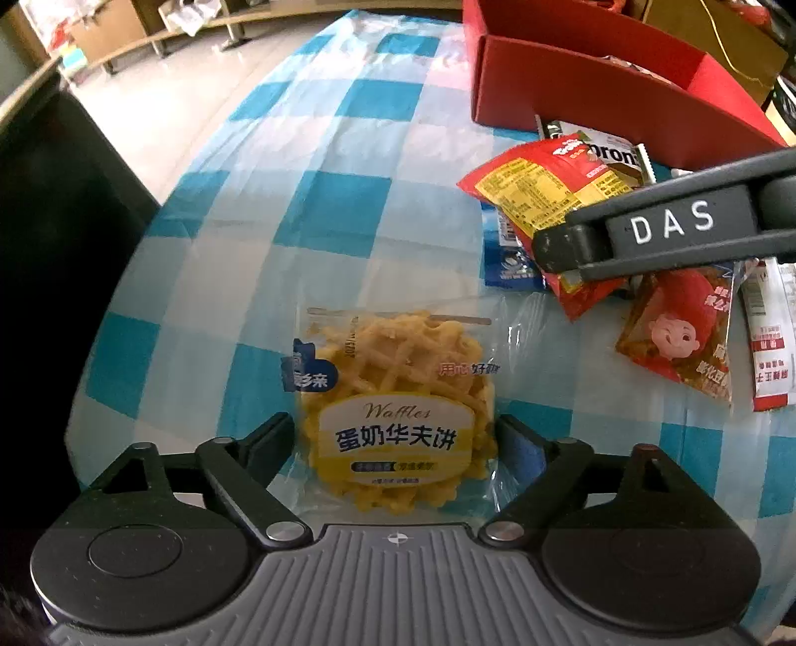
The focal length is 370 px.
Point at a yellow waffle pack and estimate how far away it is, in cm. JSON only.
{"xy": [396, 391], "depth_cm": 11.8}
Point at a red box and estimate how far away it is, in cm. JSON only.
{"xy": [535, 54], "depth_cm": 15.8}
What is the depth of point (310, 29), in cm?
78.9
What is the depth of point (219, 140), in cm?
22.9
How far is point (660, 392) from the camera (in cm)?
15.6
